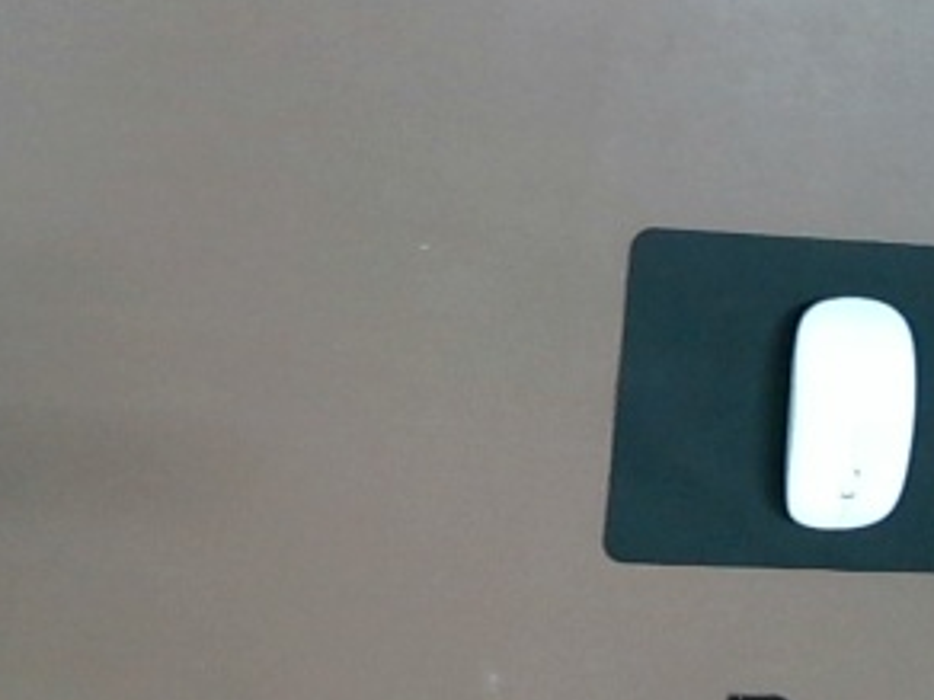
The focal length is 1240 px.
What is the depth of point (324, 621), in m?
0.587
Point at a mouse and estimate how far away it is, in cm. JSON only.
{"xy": [855, 343], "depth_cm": 57.8}
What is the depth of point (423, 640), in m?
0.592
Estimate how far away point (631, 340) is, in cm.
58.1
